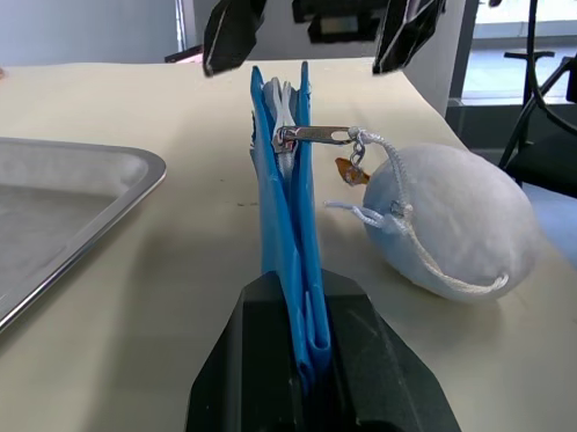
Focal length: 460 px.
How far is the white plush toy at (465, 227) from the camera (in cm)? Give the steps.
Real size: about 6.7 cm
Edge pixels: (366, 190), (536, 255)
Size in pixels = sqrt((536 - 366)^2 + (255 - 190)^2) = 182 px
Distance = focal length * real size / size in pixels = 460 * 6.7 / 182 = 16.9 cm
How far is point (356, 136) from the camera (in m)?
0.118
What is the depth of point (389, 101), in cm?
45.0
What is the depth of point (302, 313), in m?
0.071
